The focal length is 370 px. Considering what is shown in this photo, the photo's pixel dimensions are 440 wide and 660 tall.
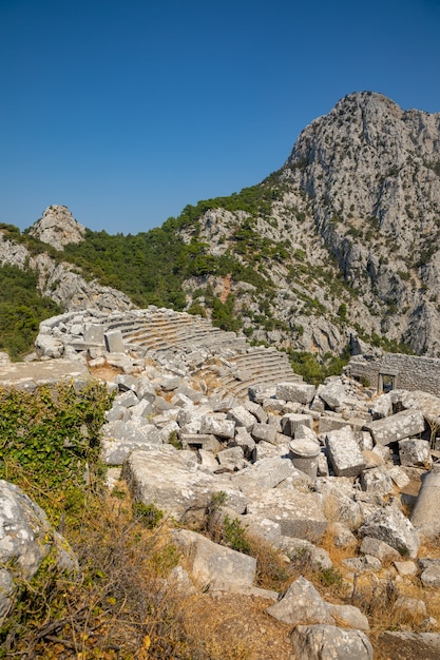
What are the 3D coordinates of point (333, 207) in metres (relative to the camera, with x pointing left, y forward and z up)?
(-20.53, 66.69, 22.15)

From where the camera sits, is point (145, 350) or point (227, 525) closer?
point (227, 525)

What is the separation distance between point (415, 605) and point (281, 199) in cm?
7196

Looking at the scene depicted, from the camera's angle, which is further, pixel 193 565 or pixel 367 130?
pixel 367 130

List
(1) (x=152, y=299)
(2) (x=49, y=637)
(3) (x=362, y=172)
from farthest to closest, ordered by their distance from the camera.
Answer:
(3) (x=362, y=172)
(1) (x=152, y=299)
(2) (x=49, y=637)

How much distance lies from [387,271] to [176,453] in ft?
193

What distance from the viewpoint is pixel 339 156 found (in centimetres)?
6994

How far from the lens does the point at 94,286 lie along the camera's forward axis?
27141 millimetres

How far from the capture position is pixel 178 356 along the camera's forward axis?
49.4 feet

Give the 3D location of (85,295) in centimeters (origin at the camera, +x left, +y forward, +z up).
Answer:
(945, 2609, 242)

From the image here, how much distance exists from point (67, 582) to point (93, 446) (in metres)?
2.03

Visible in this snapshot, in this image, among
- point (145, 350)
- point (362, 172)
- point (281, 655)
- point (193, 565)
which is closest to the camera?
point (281, 655)

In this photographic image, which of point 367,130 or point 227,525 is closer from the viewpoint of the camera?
point 227,525

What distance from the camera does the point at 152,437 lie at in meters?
6.62

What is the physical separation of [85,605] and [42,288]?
28626 mm

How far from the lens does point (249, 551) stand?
3.95m

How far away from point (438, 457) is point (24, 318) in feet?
57.2

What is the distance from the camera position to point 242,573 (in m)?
3.53

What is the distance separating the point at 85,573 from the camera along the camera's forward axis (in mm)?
2623

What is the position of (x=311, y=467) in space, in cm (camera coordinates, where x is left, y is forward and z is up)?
(-162, 655, -244)

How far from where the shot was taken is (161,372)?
12.3 m

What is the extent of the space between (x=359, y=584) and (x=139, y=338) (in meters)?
12.8

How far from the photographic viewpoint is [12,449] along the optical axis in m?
3.66
